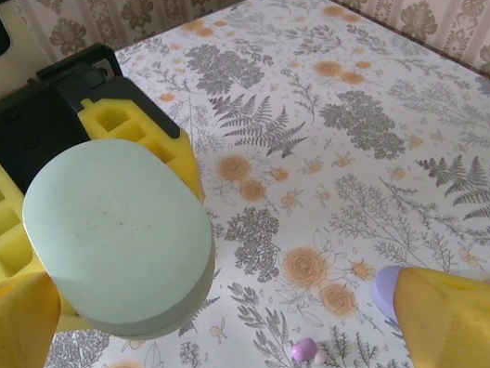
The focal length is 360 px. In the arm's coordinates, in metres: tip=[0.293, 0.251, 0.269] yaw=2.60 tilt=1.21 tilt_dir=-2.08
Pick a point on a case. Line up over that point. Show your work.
Case: at (118, 239)
Where the gripper would land: (227, 288)
Gap right in the picture ~ -0.026 m
Gap up in the picture ~ 0.008 m
Picture right, in the arm's axes = (cos(yaw), sin(yaw)) = (cos(2.60), sin(2.60)) = (-0.857, 0.516)
Picture up, in the arm's axes = (-sin(yaw), cos(yaw)) = (-0.516, -0.857)
Move = gap right * picture right + gap up * picture up = -0.026 * (-0.857, 0.516) + 0.008 * (-0.516, -0.857) = (0.018, -0.020) m
Target = tip + move = (0.293, 0.251) + (0.018, -0.020) = (0.311, 0.231) m
Length of the move = sqrt(0.018**2 + (-0.020)**2) = 0.027 m
Already lined up (within 0.02 m)? 0.027 >= 0.02, so no
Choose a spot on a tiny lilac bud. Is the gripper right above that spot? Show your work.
Tiny lilac bud: at (303, 351)
Where the gripper would land: (227, 288)
Gap right in the picture ~ 0.046 m
Gap up in the picture ~ 0.046 m (measured parallel to the ground, though from here the point appears below the landing spot)
Picture right, in the arm's axes = (cos(yaw), sin(yaw)) = (cos(2.60), sin(2.60)) = (-0.857, 0.516)
Picture up, in the arm's axes = (-sin(yaw), cos(yaw)) = (-0.516, -0.857)
Move = gap right * picture right + gap up * picture up = 0.046 * (-0.857, 0.516) + 0.046 * (-0.516, -0.857) = (-0.063, -0.016) m
Target = tip + move = (0.293, 0.251) + (-0.063, -0.016) = (0.230, 0.235) m
Length of the move = sqrt((-0.063)**2 + (-0.016)**2) = 0.065 m
Lined up (within 0.02 m)? 0.065 >= 0.02, so no
